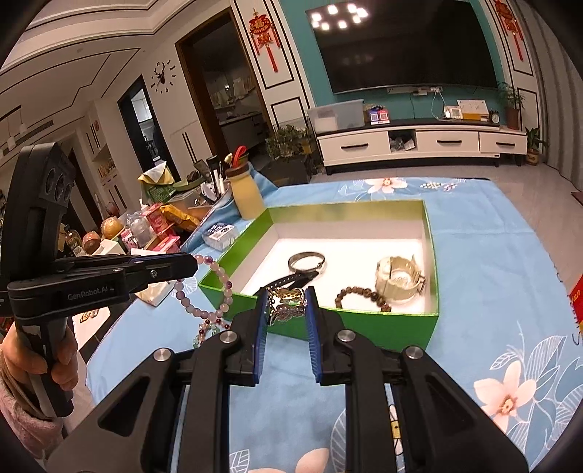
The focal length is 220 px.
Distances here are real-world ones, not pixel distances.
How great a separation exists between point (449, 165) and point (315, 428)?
2.081 meters

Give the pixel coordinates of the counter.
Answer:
(491, 254)

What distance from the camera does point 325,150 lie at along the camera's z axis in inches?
71.55

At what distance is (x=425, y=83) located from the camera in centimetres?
132.7

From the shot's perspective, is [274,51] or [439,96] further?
[274,51]

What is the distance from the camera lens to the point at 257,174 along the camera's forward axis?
0.634 meters

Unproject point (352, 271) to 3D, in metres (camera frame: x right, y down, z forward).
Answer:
(0.094, 0.050, 0.317)

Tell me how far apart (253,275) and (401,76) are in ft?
6.734

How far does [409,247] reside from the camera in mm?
315

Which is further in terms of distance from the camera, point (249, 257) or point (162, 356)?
point (249, 257)

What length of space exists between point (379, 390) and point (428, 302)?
19.2 centimetres

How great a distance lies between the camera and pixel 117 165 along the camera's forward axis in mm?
2777

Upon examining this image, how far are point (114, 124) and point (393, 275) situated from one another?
4.373m

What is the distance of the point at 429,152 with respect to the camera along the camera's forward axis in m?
1.492

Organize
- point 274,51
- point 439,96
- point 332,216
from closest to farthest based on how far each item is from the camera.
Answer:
1. point 332,216
2. point 439,96
3. point 274,51

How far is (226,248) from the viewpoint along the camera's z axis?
1.584 ft

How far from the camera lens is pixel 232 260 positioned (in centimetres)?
33.0

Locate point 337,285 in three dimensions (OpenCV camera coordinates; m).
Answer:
(0.068, 0.067, 0.304)
